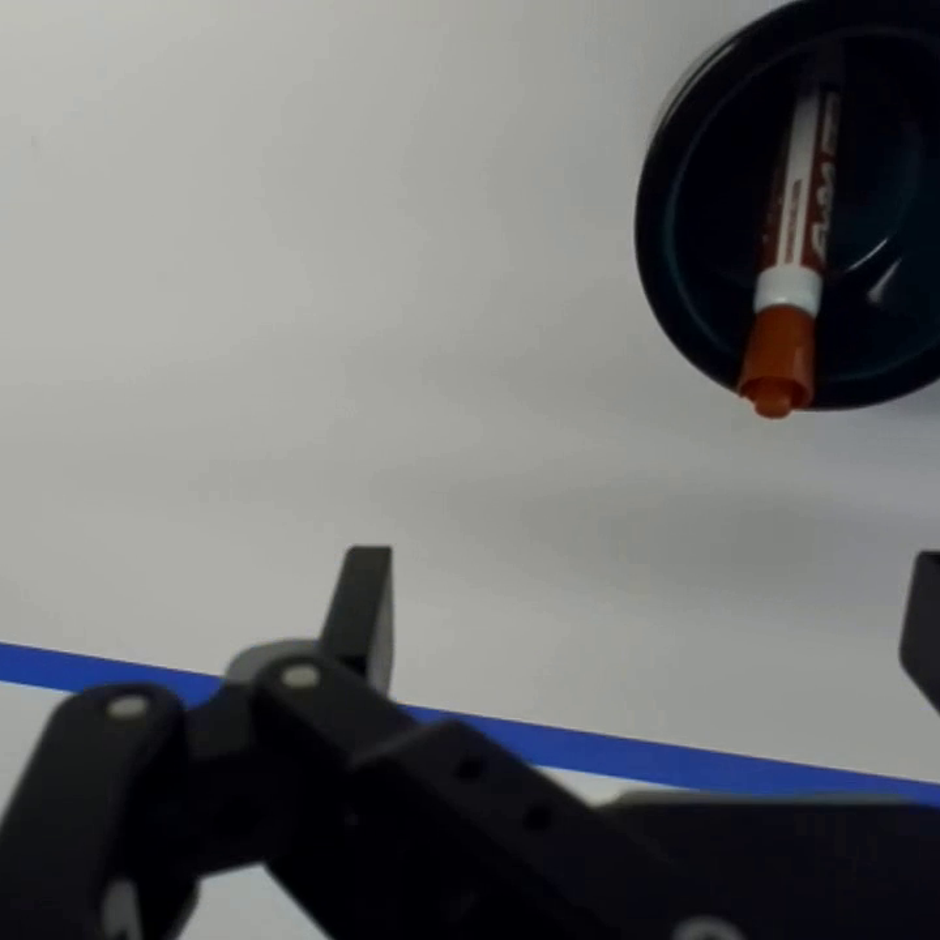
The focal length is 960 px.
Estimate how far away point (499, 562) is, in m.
0.405
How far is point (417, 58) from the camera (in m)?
0.324
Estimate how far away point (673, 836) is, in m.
0.091
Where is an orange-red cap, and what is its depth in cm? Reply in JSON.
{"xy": [776, 380], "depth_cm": 24.3}
